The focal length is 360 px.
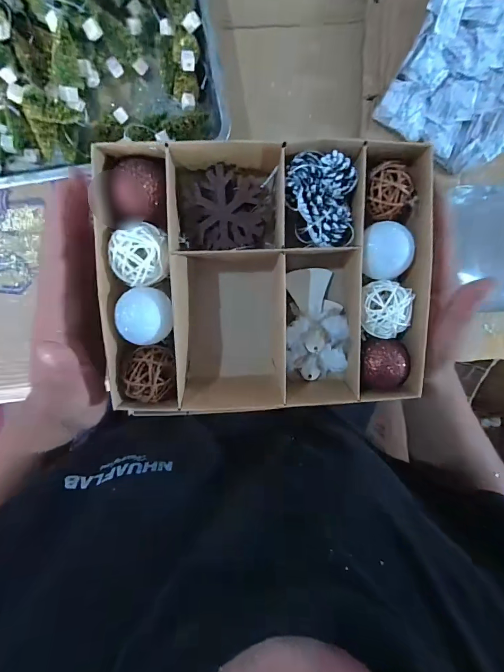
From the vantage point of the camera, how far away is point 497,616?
19.4cm

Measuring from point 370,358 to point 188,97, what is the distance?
1.448 feet

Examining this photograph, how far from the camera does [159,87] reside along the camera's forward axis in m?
0.49

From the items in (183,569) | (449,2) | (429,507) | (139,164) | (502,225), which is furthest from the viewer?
(502,225)

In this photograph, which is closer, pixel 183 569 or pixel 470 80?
pixel 183 569

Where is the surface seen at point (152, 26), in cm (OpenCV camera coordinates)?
(-12.7, -39.6, 45.9)

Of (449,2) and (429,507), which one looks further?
(449,2)

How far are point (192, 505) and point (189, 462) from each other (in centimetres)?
4.6

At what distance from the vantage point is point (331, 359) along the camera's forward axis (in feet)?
0.89

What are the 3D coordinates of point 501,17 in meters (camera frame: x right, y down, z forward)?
(0.319, -0.407, 0.459)

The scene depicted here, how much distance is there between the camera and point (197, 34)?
45.6 centimetres

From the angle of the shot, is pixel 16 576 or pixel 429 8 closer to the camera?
pixel 16 576

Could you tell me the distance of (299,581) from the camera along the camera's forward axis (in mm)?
192

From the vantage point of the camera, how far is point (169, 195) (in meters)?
0.22

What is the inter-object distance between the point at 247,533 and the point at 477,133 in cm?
58.3

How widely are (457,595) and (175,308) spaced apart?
0.23m

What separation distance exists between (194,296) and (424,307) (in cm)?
15.8

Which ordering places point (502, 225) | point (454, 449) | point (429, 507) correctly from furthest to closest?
point (502, 225), point (454, 449), point (429, 507)

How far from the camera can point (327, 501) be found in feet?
0.80

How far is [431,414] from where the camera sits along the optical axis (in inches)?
12.68

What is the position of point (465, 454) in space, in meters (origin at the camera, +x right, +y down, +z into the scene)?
(0.184, 0.102, 0.310)

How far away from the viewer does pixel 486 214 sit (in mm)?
566

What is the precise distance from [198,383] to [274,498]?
9.6 centimetres
